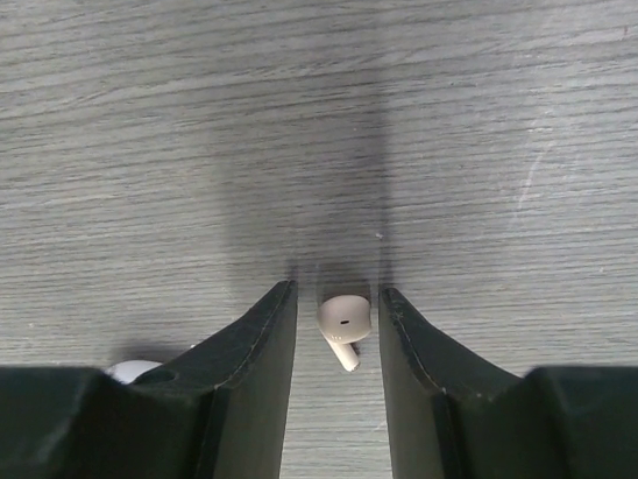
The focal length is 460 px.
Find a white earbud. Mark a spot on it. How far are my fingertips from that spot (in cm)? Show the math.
Where the fingertips would meet: at (335, 300), depth ~ 14.9 cm
White earbud: at (344, 318), depth ~ 14.3 cm
Ahead = object depth - fingertip depth = 14.3 - 14.9 = -0.6 cm
Right of the fingertips ~ 0.3 cm
Down from the fingertips ~ 0.5 cm
Total distance = sqrt(ahead**2 + right**2 + down**2) = sqrt((-0.6)**2 + 0.3**2 + 0.5**2) = 0.8 cm
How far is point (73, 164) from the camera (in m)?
0.137
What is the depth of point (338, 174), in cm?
13.3
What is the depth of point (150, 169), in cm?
13.6
